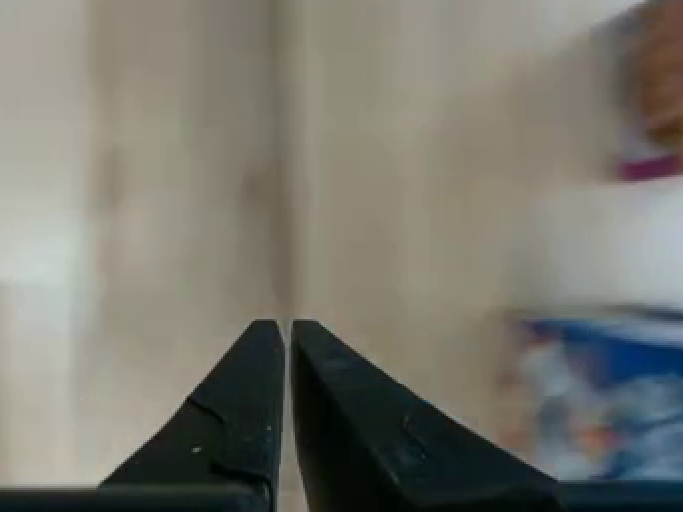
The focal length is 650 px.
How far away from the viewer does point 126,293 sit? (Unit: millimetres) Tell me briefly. The camera is separated from point 126,293 by 296 millimetres.
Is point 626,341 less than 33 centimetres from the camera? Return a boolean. true
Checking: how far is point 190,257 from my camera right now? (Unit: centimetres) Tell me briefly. The distance between the lens and point 190,257 is 30.4 centimetres.
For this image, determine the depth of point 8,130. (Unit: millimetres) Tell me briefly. The estimated depth of point 8,130 from the camera is 280 millimetres.
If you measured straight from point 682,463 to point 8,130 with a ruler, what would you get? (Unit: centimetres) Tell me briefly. Point 682,463 and point 8,130 sit about 28.5 centimetres from each other.
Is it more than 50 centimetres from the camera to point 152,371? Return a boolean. false
